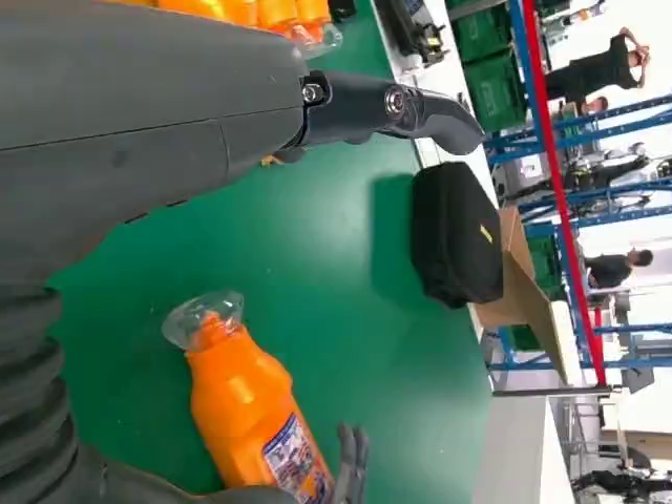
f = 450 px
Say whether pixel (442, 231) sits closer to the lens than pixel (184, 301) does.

no

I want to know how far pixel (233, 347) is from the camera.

Roughly 0.339 metres from the viewpoint.

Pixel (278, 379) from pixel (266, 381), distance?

Somewhere around 0.014 metres.

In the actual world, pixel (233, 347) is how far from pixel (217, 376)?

roughly 0.023 metres

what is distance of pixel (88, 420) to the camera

Roughly 0.289 metres from the viewpoint.

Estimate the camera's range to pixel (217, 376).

0.330 metres from the camera.

